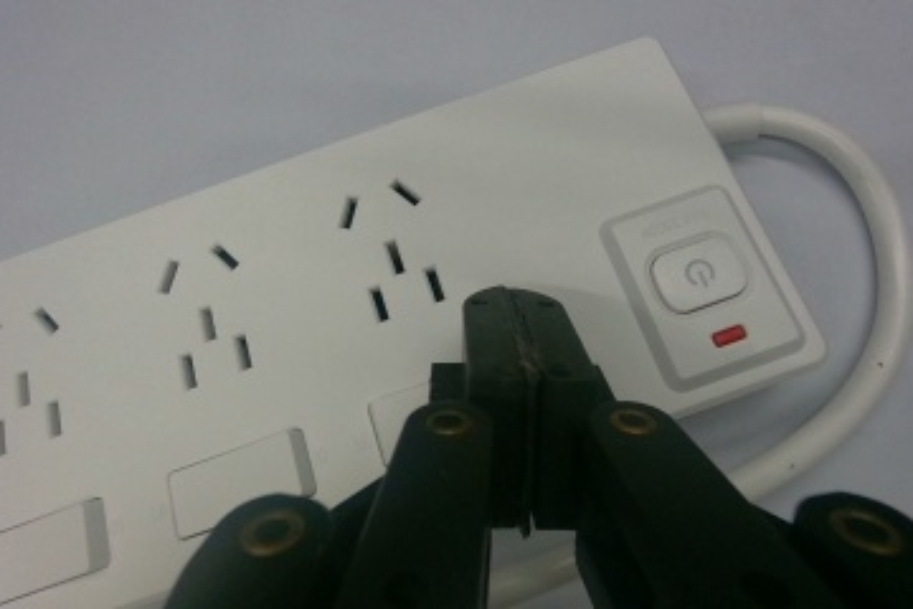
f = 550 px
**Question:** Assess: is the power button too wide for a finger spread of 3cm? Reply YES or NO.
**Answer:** NO

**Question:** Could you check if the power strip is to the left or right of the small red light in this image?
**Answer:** Left

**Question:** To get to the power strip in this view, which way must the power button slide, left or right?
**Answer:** Left

